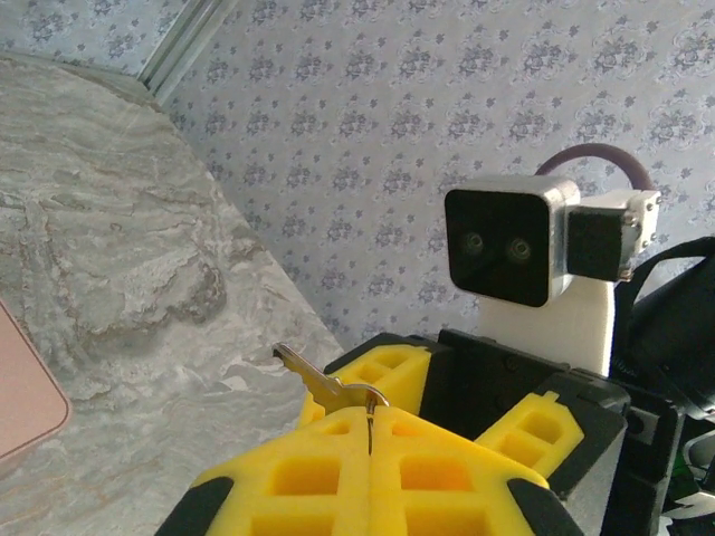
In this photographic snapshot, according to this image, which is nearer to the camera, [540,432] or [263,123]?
[540,432]

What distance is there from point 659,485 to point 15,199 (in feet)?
1.842

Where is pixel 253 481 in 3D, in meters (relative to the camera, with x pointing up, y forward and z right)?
(-0.031, 0.062, -0.016)

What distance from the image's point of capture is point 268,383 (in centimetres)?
55.7

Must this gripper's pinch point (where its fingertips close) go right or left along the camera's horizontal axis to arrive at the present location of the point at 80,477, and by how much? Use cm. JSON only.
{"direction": "left", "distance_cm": 22.8}

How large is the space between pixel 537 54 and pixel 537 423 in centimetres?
59.6

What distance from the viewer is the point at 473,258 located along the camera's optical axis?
0.548ft

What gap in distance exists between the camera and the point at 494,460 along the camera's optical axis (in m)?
0.067

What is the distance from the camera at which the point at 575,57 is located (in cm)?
56.7

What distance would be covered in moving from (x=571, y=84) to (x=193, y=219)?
1.811 feet

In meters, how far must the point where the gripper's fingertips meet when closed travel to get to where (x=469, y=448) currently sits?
0.027

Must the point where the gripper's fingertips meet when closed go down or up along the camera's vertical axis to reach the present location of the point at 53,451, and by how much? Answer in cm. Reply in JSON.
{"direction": "down", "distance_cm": 11.0}

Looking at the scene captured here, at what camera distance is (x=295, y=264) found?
78.6 centimetres

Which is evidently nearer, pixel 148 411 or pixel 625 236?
pixel 625 236

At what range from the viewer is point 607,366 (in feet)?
0.511

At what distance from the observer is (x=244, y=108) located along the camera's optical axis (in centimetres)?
75.3

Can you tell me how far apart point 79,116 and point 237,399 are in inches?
16.95

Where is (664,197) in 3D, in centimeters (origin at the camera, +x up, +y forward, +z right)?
(9.4, 56.6, 39.3)

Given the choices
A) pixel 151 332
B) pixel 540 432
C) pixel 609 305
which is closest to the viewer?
pixel 540 432

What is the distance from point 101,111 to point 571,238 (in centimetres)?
67.9

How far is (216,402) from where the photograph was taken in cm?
48.3

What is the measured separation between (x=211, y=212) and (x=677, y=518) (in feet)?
2.085

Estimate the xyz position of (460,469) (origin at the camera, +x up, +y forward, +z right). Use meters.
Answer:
(-0.031, 0.068, 0.015)

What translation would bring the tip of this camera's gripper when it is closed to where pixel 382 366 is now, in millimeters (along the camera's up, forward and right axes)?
(1, 61, 6)

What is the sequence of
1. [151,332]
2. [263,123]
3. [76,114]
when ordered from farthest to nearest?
[263,123]
[76,114]
[151,332]

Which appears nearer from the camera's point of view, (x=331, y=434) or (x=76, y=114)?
(x=331, y=434)

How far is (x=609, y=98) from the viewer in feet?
1.850
